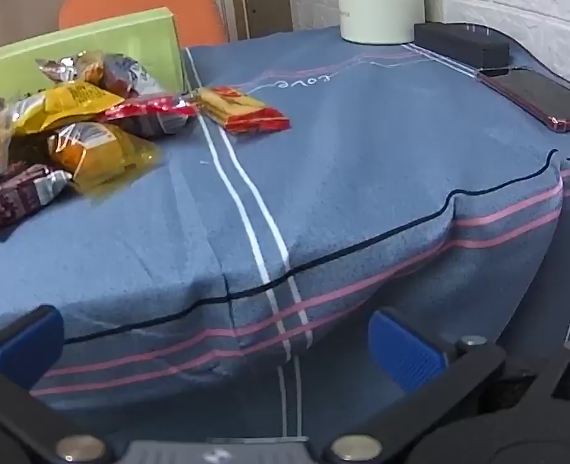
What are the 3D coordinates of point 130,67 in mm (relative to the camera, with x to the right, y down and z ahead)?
(-141, -152, 401)

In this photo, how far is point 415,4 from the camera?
1.974 ft

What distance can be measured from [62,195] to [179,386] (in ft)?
0.566

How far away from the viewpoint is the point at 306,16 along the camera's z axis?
119.3 centimetres

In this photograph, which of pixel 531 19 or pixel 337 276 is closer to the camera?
pixel 337 276

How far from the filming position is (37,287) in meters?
0.236

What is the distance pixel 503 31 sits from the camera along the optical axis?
1.707 ft

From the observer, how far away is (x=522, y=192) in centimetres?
27.6

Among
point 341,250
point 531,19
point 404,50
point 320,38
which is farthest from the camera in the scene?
point 320,38

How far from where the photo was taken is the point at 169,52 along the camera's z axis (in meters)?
0.474

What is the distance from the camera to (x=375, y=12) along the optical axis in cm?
60.5

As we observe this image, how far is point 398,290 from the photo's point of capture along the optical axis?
26.8 centimetres

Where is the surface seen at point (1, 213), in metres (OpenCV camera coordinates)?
(-0.193, -0.010, 0.281)

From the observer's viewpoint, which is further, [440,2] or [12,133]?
[440,2]

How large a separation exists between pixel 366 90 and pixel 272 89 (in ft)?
0.325

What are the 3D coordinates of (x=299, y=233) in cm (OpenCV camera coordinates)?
(0.8, 0.1, 25.9)

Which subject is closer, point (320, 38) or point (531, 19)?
point (531, 19)

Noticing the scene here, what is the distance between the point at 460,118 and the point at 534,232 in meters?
0.145

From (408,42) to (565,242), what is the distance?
0.434 metres

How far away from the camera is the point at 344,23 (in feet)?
2.135

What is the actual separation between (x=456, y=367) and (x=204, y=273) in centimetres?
17.4

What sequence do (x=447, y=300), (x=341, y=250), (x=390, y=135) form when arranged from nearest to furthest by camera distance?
(x=341, y=250) < (x=447, y=300) < (x=390, y=135)

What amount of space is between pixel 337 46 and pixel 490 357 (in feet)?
2.024
